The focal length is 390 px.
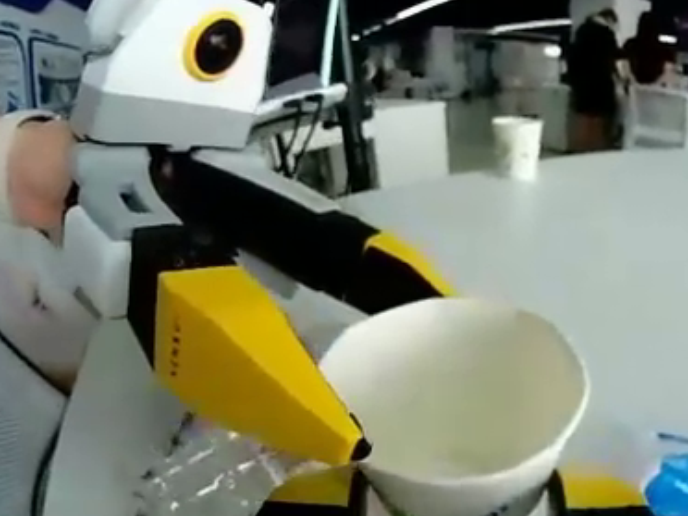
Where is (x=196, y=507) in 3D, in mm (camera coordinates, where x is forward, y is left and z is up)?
(155, 81, -115)

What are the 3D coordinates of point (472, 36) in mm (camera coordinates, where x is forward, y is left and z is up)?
(3949, -1325, 2681)

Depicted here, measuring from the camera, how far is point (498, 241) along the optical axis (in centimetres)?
34.0

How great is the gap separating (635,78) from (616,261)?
282.5 cm

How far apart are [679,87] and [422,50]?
116.66 inches

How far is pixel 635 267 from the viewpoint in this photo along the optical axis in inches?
10.13

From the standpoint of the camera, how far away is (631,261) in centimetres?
26.5

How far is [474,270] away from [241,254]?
0.660 ft

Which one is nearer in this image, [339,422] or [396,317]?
[339,422]

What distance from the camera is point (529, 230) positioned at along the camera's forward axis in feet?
1.148

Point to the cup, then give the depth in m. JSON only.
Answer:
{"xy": [459, 404], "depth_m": 0.116}

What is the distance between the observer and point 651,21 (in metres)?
1.786

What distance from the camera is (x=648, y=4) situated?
2.810 m

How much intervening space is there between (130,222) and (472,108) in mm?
4628

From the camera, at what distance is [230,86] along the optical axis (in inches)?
5.60

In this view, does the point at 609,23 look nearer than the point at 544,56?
Yes

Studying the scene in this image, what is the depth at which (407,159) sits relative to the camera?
74.36 inches

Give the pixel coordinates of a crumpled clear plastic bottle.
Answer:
(209, 478)

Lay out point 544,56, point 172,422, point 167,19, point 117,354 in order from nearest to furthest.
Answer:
point 167,19, point 172,422, point 117,354, point 544,56
